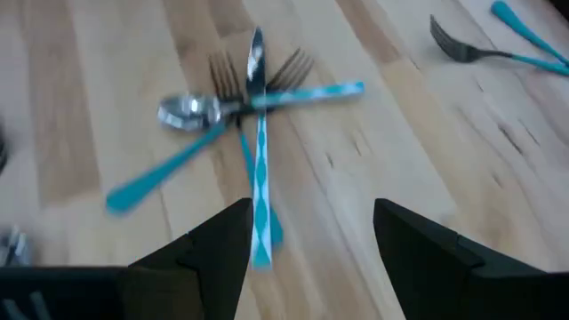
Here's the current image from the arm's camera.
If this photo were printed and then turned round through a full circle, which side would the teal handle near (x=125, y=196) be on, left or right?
left
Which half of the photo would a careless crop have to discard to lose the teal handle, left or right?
left
